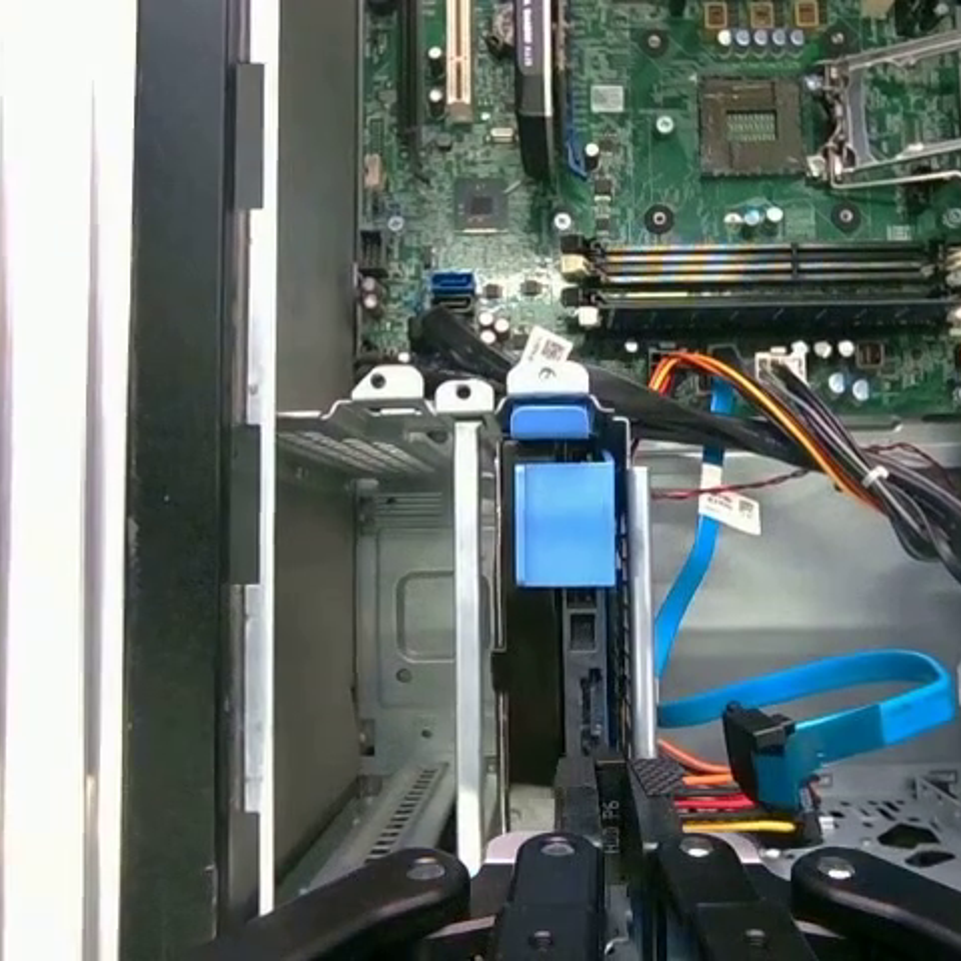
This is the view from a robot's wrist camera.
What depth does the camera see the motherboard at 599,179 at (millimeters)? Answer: 317
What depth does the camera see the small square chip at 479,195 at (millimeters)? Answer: 316
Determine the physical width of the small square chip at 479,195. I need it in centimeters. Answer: 2.1
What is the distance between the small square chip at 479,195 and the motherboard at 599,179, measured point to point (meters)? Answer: 0.049
